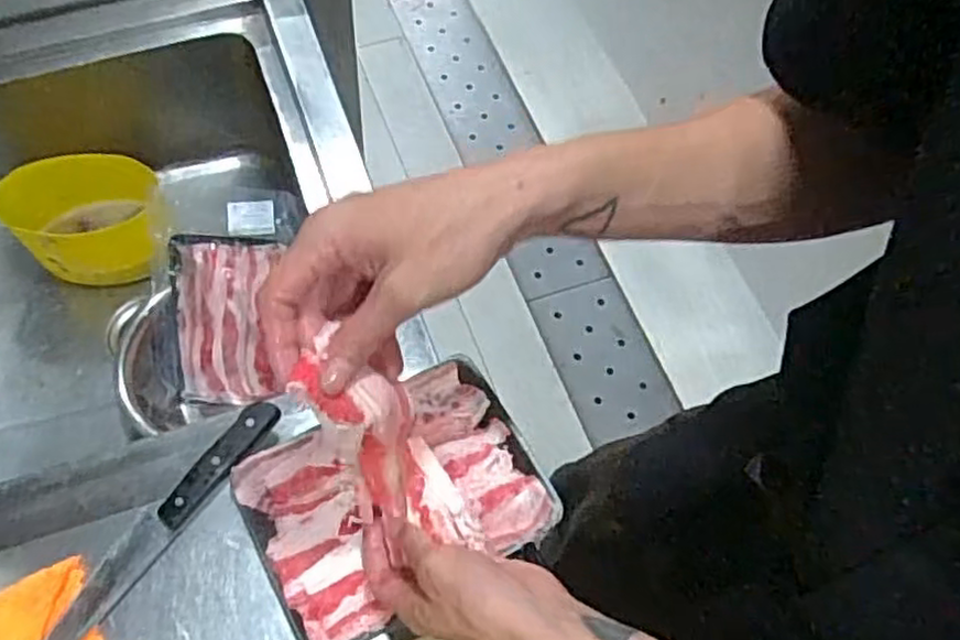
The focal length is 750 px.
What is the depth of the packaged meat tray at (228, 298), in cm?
94.6
